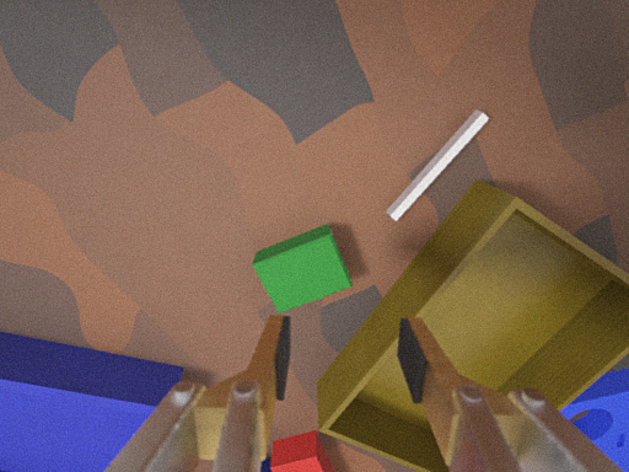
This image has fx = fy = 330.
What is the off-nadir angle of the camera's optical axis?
22°
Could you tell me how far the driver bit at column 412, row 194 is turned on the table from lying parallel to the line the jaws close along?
53°
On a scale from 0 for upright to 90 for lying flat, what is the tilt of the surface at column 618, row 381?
0°
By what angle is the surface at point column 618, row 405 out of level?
0°
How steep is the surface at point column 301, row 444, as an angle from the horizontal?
90°
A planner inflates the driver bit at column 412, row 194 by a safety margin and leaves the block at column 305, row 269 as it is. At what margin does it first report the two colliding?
36 millimeters
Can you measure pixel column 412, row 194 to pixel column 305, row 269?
78 millimeters
